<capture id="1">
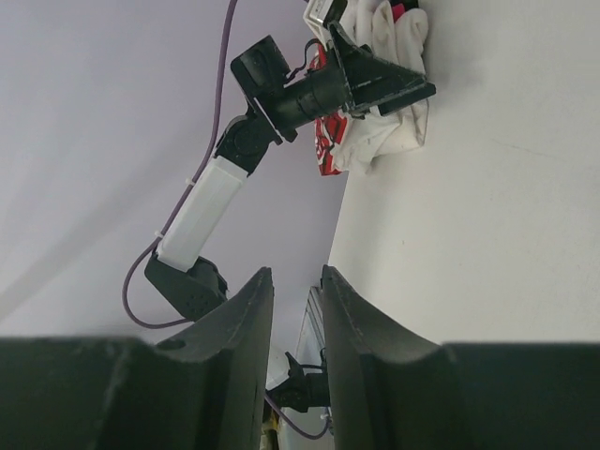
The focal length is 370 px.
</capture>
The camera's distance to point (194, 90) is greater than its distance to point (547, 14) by 39.4 centimeters.
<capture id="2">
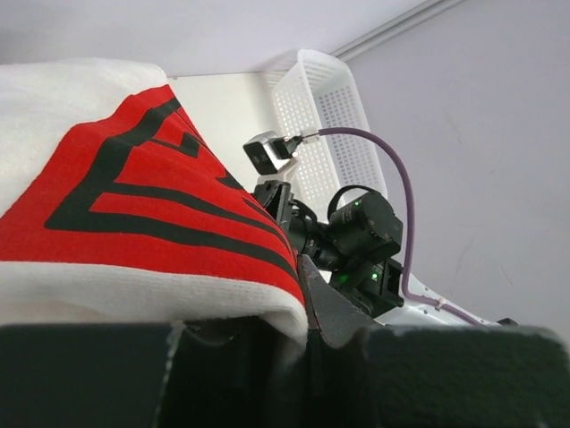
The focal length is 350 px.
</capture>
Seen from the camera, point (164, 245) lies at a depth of 9.2 centimeters.
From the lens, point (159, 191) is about 11.6 centimeters away.
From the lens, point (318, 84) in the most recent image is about 83.3 centimeters away.
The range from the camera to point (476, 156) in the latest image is 78.9 centimeters.
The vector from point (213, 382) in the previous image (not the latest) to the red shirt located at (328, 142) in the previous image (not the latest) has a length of 60.2 centimeters.
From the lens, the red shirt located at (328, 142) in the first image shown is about 63.4 centimeters away.
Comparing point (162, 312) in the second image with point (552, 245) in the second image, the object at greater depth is point (552, 245) in the second image.
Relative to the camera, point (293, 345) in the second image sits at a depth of 7.6 centimeters.
